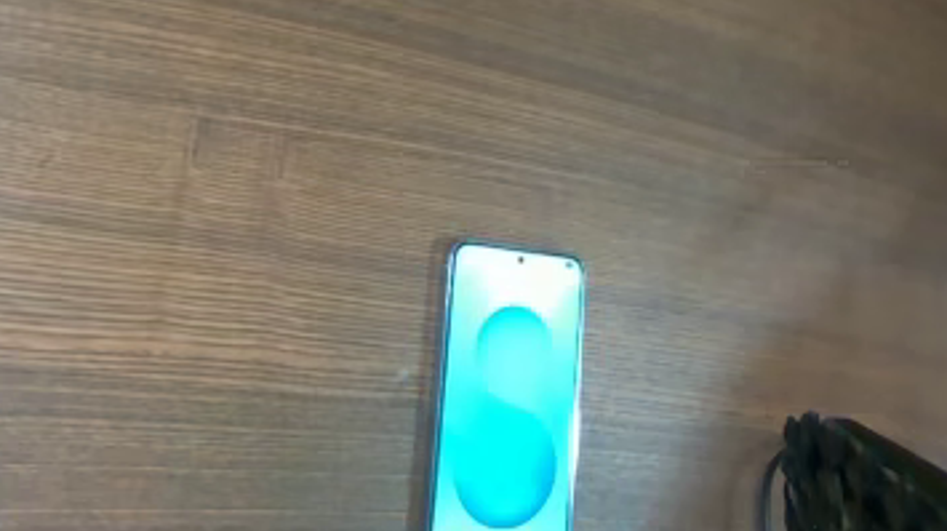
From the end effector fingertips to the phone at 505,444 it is 29.8 centimeters.
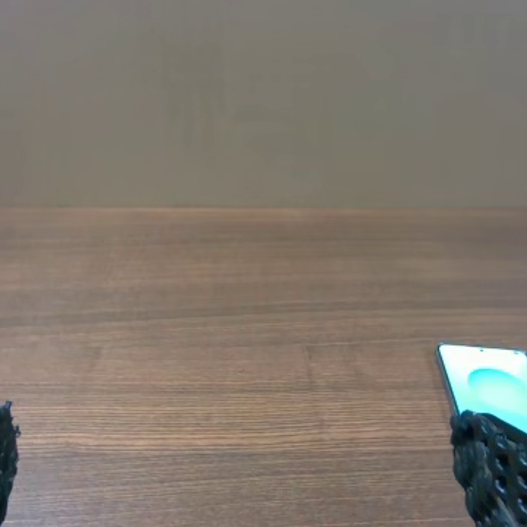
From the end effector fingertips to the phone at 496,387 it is 30.9 centimeters.
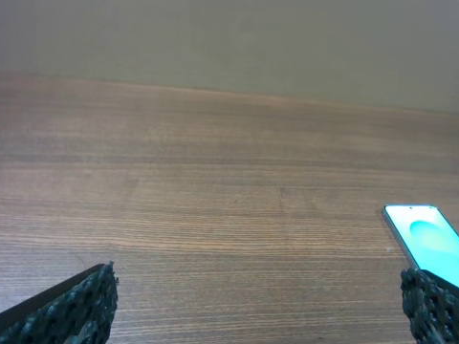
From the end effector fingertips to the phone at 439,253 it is 28.0 centimeters.
